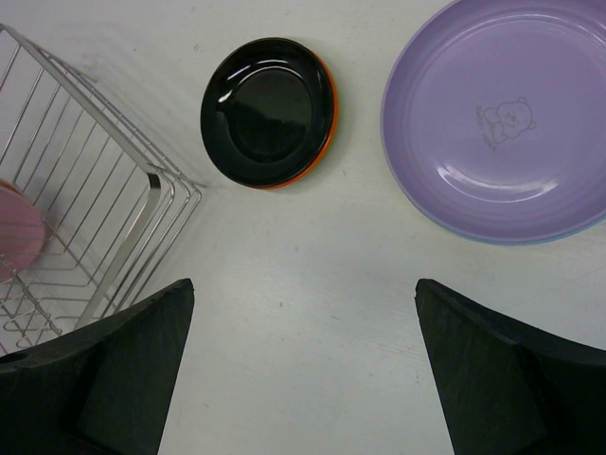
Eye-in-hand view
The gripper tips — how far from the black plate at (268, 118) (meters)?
Roughly 0.279 meters.
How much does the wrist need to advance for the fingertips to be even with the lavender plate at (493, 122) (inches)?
Roughly 7.5 inches.
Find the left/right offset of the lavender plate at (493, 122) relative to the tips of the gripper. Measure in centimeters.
15.9 centimeters to the right.
